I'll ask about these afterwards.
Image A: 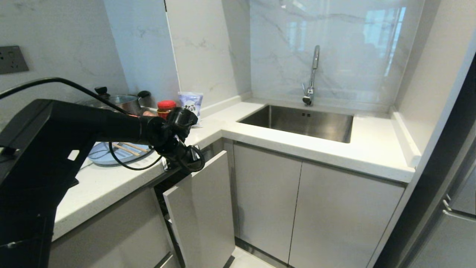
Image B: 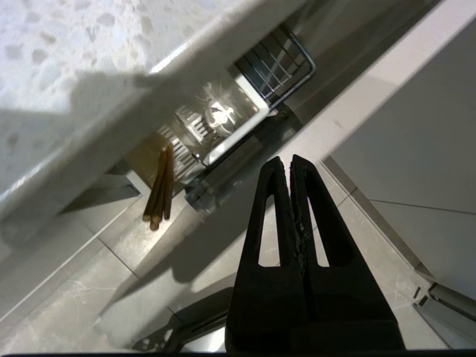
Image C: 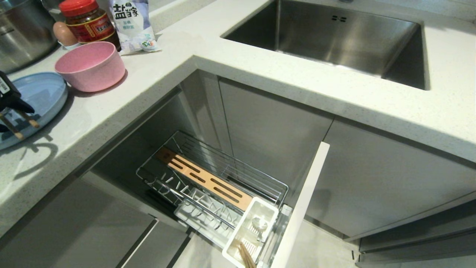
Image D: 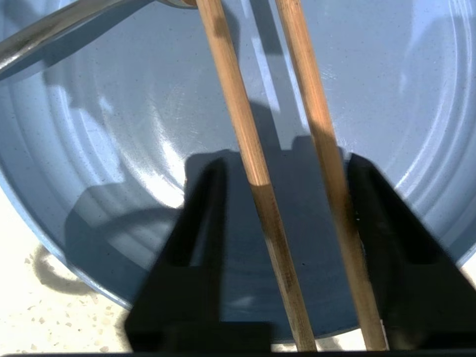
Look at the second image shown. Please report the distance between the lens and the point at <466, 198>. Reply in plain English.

About 19.9 inches from the camera.

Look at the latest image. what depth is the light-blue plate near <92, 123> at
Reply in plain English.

Approximately 5.2 inches.

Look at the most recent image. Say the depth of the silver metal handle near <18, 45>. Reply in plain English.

It's 4.5 inches away.

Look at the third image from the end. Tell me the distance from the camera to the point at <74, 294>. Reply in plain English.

The camera is 37.2 inches from the point at <74, 294>.

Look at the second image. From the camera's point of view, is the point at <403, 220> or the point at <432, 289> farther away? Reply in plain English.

The point at <432, 289>, it's more distant.

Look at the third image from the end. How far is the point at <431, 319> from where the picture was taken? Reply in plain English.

34.9 inches or so.

